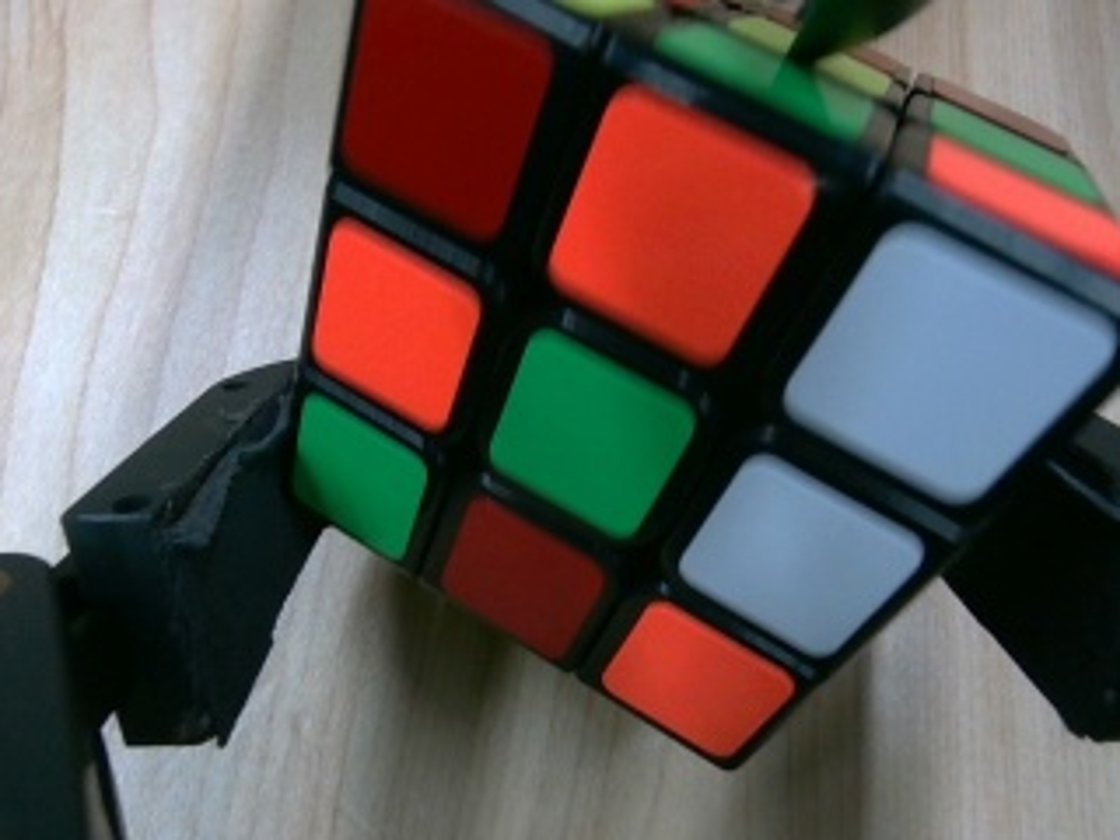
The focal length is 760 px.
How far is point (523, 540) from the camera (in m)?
0.07
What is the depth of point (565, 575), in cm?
6.9
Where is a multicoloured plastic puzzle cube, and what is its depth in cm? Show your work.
Position in the image: (736, 299)
Endpoints: (345, 116), (995, 516)
Apparent size = √((995 - 345)² + (516 - 116)²) = 763 px
True size ≈ 5.3 cm
Distance = focal length · true size / apparent size = 760 · 5.3 / 763 = 5.3 cm
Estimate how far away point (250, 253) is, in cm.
12.8
